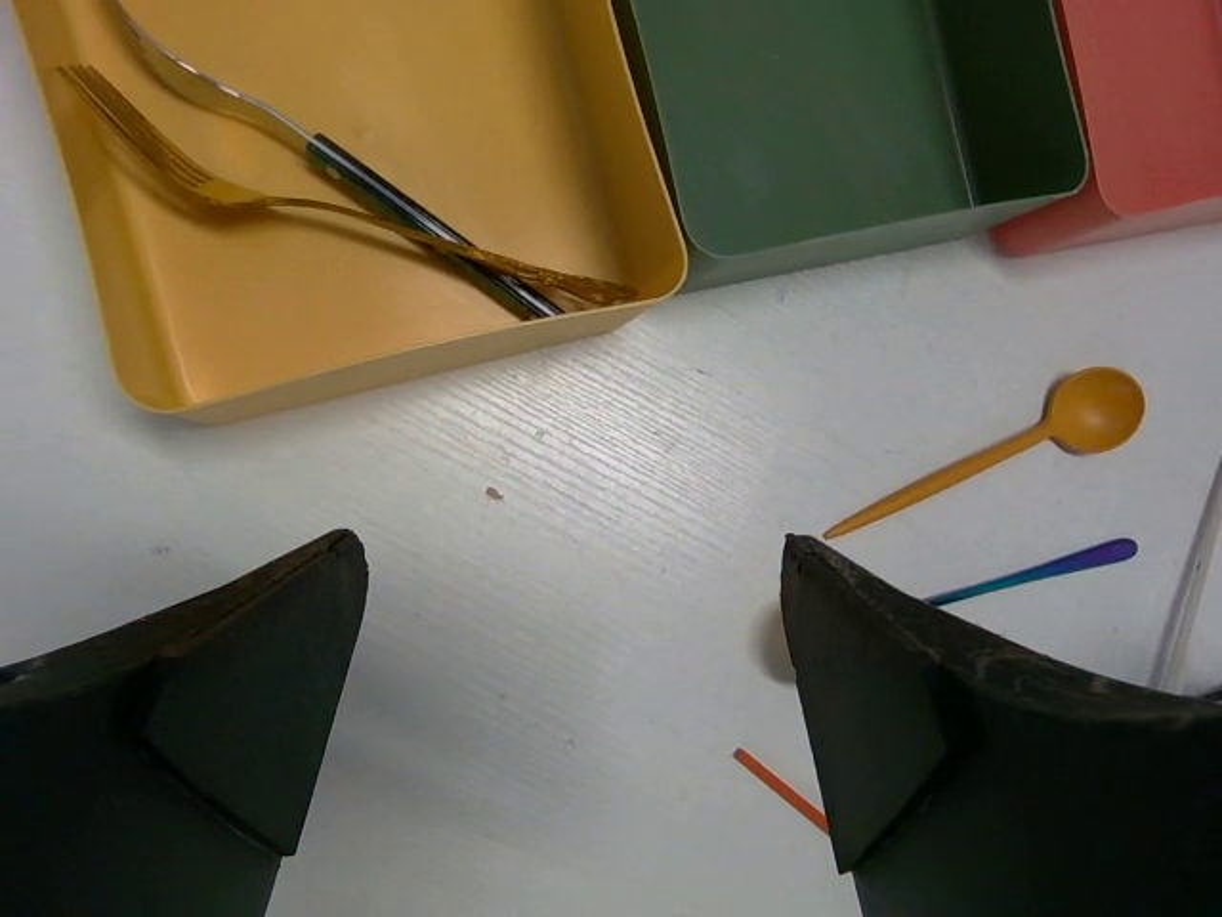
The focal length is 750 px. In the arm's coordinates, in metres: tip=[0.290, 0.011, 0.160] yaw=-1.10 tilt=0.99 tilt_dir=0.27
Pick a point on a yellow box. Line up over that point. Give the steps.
Yellow box: pixel (401, 325)
Where the gripper would land: (472, 536)
Error right in the picture ~ -0.029 m
Error up in the picture ~ 0.081 m
Picture right, in the arm's axes = (cos(yaw), sin(yaw)) = (cos(-1.10), sin(-1.10)) = (0.454, -0.891)
Picture up, in the arm's axes = (-sin(yaw), cos(yaw)) = (0.891, 0.454)
Move = error right * picture right + error up * picture up = -0.029 * (0.454, -0.891) + 0.081 * (0.891, 0.454) = (0.059, 0.063) m
Target = tip + move = (0.290, 0.011) + (0.059, 0.063) = (0.349, 0.074) m
Distance to move = sqrt(0.059**2 + 0.063**2) = 0.086 m
Lined up to begin with (within 0.02 m)? 0.086 >= 0.02, so no
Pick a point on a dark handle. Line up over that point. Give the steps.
Dark handle: pixel (382, 191)
Where the gripper would land: (472, 536)
Error right in the picture ~ -0.038 m
Error up in the picture ~ 0.128 m
Picture right, in the arm's axes = (cos(yaw), sin(yaw)) = (cos(-1.10), sin(-1.10)) = (0.454, -0.891)
Picture up, in the arm's axes = (-sin(yaw), cos(yaw)) = (0.891, 0.454)
Move = error right * picture right + error up * picture up = -0.038 * (0.454, -0.891) + 0.128 * (0.891, 0.454) = (0.097, 0.092) m
Target = tip + move = (0.290, 0.011) + (0.097, 0.092) = (0.387, 0.103) m
Distance to move = sqrt(0.097**2 + 0.092**2) = 0.134 m
Lined up to begin with (within 0.02 m)? 0.134 >= 0.02, so no
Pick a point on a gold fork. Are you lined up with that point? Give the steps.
Gold fork: pixel (210, 186)
Where the gripper would land: (472, 536)
Error right in the picture ~ -0.097 m
Error up in the picture ~ 0.126 m
Picture right, in the arm's axes = (cos(yaw), sin(yaw)) = (cos(-1.10), sin(-1.10)) = (0.454, -0.891)
Picture up, in the arm's axes = (-sin(yaw), cos(yaw)) = (0.891, 0.454)
Move = error right * picture right + error up * picture up = -0.097 * (0.454, -0.891) + 0.126 * (0.891, 0.454) = (0.068, 0.144) m
Target = tip + move = (0.290, 0.011) + (0.068, 0.144) = (0.358, 0.155) m
Distance to move = sqrt(0.068**2 + 0.144**2) = 0.159 m
Lined up (within 0.02 m)? 0.159 >= 0.02, so no
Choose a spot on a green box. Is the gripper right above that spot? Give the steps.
Green box: pixel (841, 211)
Where the gripper would land: (472, 536)
Error right in the picture ~ 0.162 m
Error up in the picture ~ 0.148 m
Picture right, in the arm's axes = (cos(yaw), sin(yaw)) = (cos(-1.10), sin(-1.10)) = (0.454, -0.891)
Picture up, in the arm's axes = (-sin(yaw), cos(yaw)) = (0.891, 0.454)
Move = error right * picture right + error up * picture up = 0.162 * (0.454, -0.891) + 0.148 * (0.891, 0.454) = (0.205, -0.077) m
Target = tip + move = (0.290, 0.011) + (0.205, -0.077) = (0.495, -0.066) m
Distance to move = sqrt(0.205**2 + (-0.077)**2) = 0.219 m
Lined up (within 0.02 m)? 0.219 >= 0.02, so no
